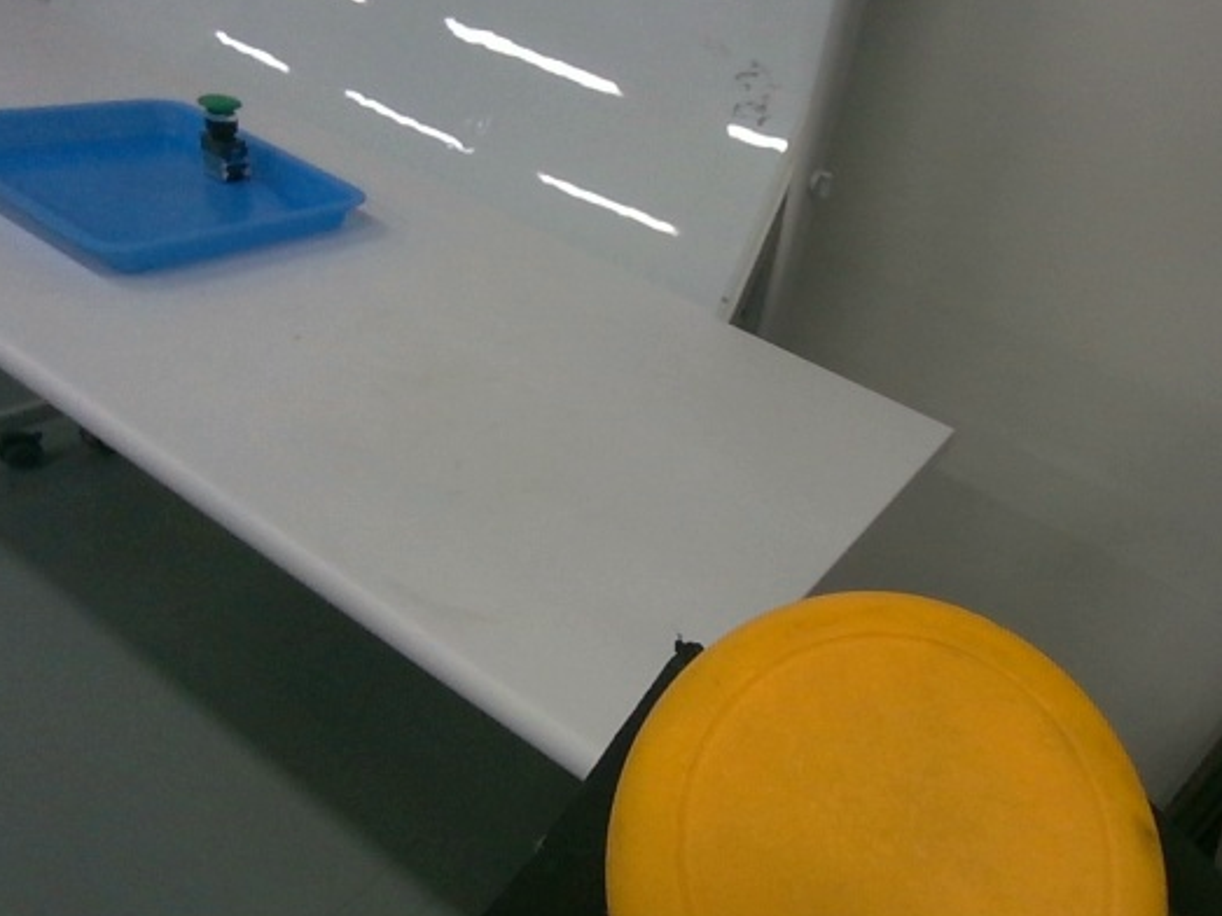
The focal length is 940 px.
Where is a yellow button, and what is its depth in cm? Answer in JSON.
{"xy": [879, 812], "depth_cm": 6.7}
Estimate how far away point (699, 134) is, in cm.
94.6
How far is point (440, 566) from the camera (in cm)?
56.6
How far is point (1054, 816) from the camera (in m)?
0.067
